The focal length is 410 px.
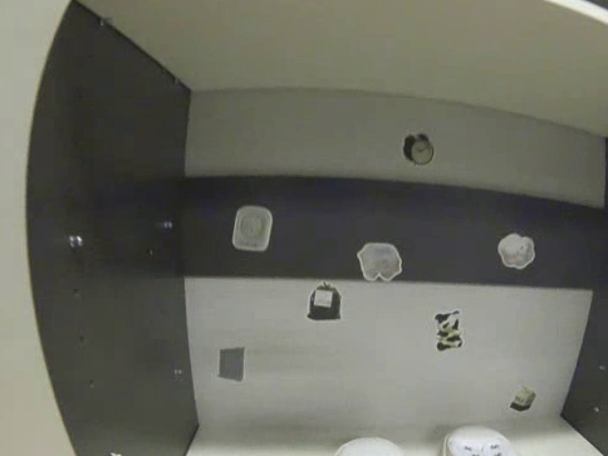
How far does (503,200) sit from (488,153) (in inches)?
2.42

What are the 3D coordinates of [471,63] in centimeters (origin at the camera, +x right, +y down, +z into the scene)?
(13.5, -16.7, 29.7)

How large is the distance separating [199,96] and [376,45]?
20.0cm

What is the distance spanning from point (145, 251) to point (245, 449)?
258 mm

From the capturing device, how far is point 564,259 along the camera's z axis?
1.359ft

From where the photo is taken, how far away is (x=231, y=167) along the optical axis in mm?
406

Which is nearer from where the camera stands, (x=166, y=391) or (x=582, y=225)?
(x=166, y=391)

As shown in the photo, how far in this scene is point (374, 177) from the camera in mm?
410

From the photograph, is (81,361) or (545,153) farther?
(545,153)

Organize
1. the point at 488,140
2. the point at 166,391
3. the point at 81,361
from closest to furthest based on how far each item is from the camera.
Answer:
the point at 81,361, the point at 166,391, the point at 488,140

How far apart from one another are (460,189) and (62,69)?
381mm

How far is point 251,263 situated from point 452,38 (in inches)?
11.93

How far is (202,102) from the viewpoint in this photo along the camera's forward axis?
40.4 centimetres

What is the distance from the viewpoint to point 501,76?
1.020ft

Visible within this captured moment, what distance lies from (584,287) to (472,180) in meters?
0.217

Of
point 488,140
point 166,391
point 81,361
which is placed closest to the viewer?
point 81,361

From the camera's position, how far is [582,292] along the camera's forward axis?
16.36 inches

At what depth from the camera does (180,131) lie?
0.381 metres

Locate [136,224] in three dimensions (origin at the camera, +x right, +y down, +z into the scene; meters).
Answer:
(-0.126, -0.008, 0.286)

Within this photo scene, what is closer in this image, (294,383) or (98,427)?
(98,427)

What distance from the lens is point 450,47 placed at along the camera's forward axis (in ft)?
0.892

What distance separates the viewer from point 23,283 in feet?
0.488

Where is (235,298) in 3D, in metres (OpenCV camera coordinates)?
(-0.073, 0.082, 0.413)
